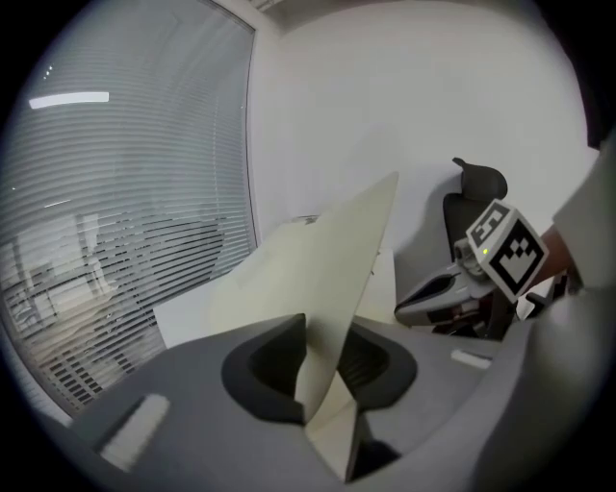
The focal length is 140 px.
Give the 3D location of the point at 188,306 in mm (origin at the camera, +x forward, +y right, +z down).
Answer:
(312, -331, 171)

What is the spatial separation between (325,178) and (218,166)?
520mm

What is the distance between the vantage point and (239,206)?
614 millimetres

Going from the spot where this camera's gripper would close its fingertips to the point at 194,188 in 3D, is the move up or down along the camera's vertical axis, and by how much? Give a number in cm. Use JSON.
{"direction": "up", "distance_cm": 25.6}

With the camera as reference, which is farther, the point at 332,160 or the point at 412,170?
the point at 332,160

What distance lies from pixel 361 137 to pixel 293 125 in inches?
16.78

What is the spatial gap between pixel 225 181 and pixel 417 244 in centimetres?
92.2

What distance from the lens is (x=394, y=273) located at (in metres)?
0.43

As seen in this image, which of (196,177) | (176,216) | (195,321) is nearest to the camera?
(195,321)

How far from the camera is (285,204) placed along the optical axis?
2.771ft

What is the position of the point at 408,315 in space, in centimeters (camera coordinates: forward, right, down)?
(15.7, 13.0, 9.4)

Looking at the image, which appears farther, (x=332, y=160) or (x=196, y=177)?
(x=332, y=160)

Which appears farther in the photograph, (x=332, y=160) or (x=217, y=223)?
(x=332, y=160)

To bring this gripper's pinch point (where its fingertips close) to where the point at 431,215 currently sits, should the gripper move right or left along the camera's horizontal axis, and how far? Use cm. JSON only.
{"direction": "right", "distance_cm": 56.1}

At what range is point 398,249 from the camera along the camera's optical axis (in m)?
0.65

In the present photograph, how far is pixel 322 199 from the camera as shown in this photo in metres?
0.78

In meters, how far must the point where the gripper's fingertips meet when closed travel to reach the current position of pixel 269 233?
0.68

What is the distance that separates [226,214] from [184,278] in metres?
0.30

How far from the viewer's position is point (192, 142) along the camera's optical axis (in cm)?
38.7

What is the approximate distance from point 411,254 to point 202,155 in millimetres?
1016

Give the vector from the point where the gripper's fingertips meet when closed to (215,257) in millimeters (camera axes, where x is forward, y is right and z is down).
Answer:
(411, -384, -1)

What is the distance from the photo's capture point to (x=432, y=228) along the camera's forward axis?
55.9cm

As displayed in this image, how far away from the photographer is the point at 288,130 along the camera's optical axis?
756 mm

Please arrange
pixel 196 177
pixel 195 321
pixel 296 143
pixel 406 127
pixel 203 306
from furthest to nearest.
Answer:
pixel 296 143
pixel 406 127
pixel 196 177
pixel 203 306
pixel 195 321

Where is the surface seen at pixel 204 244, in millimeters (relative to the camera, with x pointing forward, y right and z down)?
(482, -396, 2)

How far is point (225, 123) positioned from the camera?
1.601 ft

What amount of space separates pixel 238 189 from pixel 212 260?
334 mm
